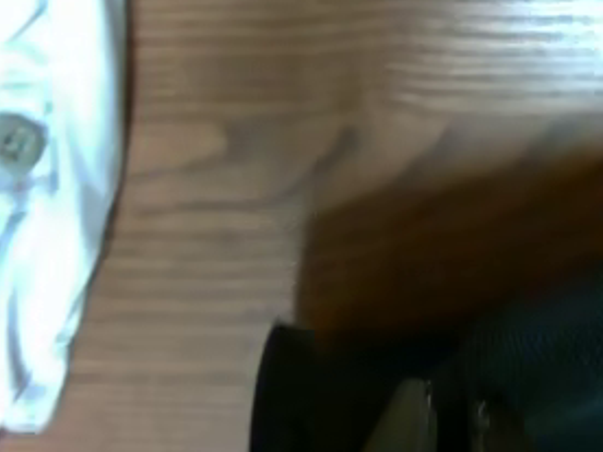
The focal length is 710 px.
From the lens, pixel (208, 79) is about 21.8 centimeters away.
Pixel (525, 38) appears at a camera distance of 19.1 centimeters.
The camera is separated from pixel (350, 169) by 21.5 centimeters.
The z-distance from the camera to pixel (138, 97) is 22.5 centimeters.
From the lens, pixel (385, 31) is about 20.0 centimeters away.
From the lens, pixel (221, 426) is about 25.4 centimeters away.
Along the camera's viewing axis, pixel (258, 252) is 23.1 centimeters out.
